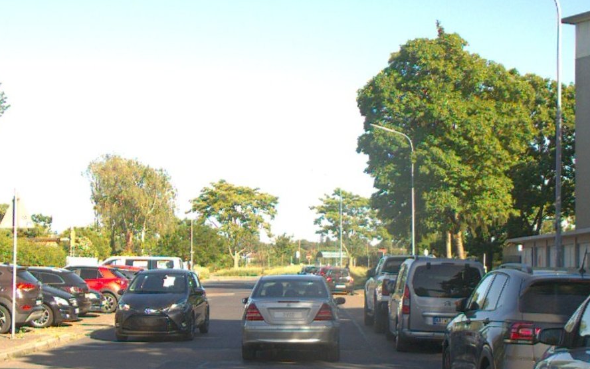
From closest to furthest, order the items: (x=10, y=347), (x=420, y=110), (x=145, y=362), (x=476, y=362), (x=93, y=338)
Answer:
1. (x=476, y=362)
2. (x=145, y=362)
3. (x=10, y=347)
4. (x=93, y=338)
5. (x=420, y=110)

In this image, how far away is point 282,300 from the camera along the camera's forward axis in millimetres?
17463

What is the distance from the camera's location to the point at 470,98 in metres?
62.4

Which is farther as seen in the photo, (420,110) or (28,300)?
(420,110)

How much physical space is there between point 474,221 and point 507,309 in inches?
2553

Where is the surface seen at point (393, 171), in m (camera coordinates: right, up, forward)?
(5.59, 0.67, 61.93)

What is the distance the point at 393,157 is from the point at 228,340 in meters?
42.0

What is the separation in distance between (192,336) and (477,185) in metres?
39.5

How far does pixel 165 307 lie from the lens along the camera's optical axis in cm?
2291

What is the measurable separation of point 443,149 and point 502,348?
5116 cm

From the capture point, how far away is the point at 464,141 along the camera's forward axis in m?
59.8

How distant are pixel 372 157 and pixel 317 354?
45.8m

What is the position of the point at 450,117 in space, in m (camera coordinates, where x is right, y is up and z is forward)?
(8.42, 3.46, 59.66)

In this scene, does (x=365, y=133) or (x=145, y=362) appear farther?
(x=365, y=133)

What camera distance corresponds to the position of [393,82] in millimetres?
62242

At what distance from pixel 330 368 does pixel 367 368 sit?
0.58 metres

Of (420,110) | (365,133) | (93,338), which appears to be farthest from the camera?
(365,133)

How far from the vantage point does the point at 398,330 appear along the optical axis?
21.6 meters

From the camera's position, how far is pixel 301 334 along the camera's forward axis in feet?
57.1

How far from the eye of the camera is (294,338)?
1740 cm

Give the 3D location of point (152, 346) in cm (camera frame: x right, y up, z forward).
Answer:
(-283, -307, 2111)

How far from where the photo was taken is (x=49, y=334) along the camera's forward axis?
25008 mm

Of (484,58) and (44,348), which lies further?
(484,58)
